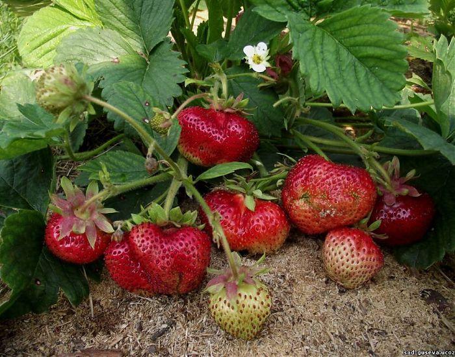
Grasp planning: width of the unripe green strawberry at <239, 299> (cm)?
approx. 2.8 cm

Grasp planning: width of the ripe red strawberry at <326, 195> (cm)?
approx. 4.8 cm

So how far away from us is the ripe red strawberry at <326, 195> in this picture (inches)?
approx. 14.3 in

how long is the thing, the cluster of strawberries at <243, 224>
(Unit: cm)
approx. 19.5 cm

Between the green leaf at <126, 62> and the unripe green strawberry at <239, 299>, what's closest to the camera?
the unripe green strawberry

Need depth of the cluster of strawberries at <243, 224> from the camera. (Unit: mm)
approx. 367 mm

